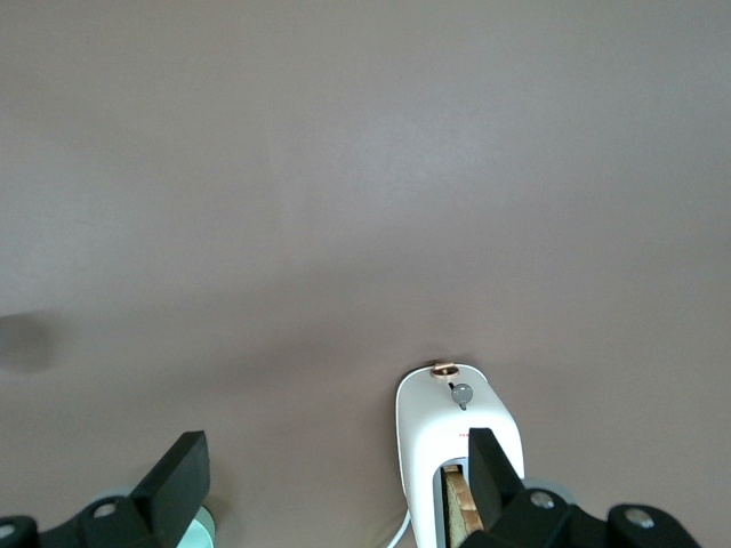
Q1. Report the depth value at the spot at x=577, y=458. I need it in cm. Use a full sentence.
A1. From where the picture was taken, the spot at x=577, y=458 is about 67.3 centimeters away.

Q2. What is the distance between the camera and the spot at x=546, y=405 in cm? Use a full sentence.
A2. The image puts the spot at x=546, y=405 at a depth of 65.8 centimeters.

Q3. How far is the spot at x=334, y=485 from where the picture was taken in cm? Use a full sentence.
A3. The spot at x=334, y=485 lies at roughly 67.5 centimeters from the camera.

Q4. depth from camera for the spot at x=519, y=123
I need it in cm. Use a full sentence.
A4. From where the picture was taken, the spot at x=519, y=123 is about 58.9 centimeters away.

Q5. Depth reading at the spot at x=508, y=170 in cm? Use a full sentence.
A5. Seen from the camera, the spot at x=508, y=170 lies at a depth of 59.9 centimeters.

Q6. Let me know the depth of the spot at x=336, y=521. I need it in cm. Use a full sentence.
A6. The spot at x=336, y=521 has a depth from the camera of 68.6 centimeters.

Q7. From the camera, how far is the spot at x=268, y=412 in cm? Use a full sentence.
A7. The distance between the lens and the spot at x=268, y=412 is 65.3 centimeters.

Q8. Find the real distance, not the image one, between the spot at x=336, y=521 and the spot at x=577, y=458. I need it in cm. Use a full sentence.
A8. The actual distance between the spot at x=336, y=521 and the spot at x=577, y=458 is close to 38.5 centimeters.

